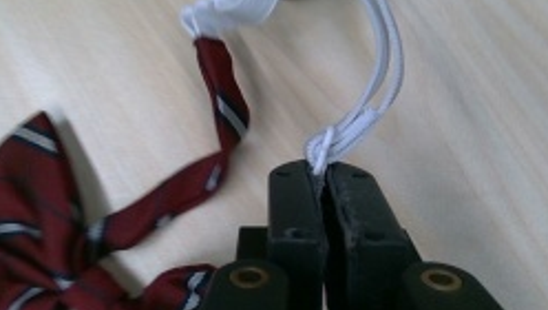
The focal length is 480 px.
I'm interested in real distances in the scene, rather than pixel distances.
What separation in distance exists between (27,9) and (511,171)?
19.0cm

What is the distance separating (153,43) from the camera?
18.1 centimetres

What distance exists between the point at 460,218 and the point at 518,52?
0.203ft

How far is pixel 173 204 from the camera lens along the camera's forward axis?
0.551ft

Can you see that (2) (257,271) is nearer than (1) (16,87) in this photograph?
Yes

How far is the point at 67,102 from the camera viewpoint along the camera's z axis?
0.591 ft

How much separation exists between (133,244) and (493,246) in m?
0.125

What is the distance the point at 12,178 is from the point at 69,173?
0.020 meters

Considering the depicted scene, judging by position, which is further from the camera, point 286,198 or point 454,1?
point 454,1

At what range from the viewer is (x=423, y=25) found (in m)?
0.174

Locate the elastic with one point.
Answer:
(392, 54)

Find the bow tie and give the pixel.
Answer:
[1, 282]

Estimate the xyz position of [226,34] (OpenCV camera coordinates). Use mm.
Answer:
(-18, -45, 179)

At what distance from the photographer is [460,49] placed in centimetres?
17.2

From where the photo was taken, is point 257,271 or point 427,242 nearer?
point 257,271

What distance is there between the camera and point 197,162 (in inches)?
6.70

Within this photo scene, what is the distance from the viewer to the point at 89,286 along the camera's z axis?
16.2 centimetres

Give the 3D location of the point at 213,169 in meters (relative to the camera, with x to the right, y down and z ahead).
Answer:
(-0.021, 0.005, 0.168)

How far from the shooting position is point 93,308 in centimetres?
16.0
